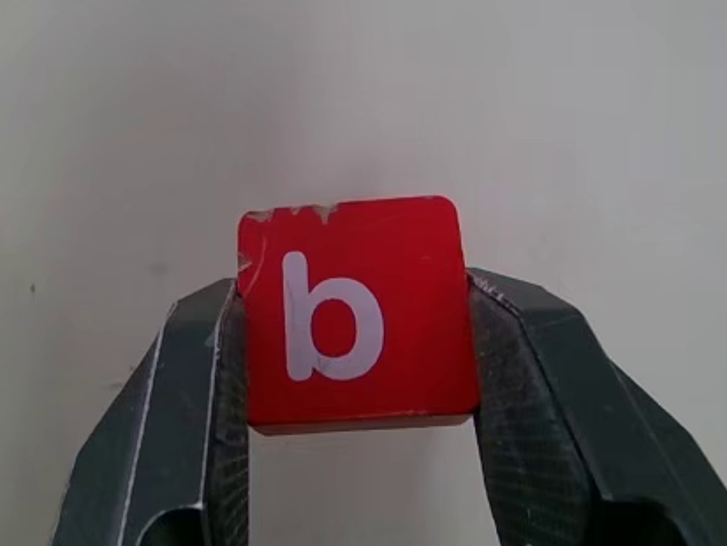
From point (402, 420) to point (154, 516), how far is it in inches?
1.60

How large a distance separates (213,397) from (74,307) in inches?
2.49

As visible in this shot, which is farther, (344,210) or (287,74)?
(287,74)

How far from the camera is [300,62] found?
0.437 ft

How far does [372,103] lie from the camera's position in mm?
132

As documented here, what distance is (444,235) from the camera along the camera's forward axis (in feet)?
0.317

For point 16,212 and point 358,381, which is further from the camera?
point 16,212

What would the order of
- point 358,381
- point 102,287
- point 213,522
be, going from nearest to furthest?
point 213,522
point 358,381
point 102,287

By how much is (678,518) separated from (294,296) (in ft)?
0.171

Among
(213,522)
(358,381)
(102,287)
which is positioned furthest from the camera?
(102,287)

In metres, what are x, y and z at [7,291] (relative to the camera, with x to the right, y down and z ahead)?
(-0.064, 0.003, 0.118)

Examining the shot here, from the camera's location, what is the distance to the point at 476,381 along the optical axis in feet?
0.303

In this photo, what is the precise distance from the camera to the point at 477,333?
92 mm

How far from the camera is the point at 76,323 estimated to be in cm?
11.8

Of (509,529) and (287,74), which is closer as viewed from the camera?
(509,529)

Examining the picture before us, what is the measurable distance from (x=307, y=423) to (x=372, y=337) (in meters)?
0.014

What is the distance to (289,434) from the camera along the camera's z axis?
9.6 cm

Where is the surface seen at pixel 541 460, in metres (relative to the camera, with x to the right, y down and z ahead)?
(0.017, 0.018, 0.069)

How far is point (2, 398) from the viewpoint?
0.374 ft

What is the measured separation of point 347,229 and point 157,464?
46 mm

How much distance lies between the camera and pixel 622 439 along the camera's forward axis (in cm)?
6.5

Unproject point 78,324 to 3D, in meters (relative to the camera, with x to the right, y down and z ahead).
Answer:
(-0.050, 0.009, 0.118)

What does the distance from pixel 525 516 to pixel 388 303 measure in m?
0.032
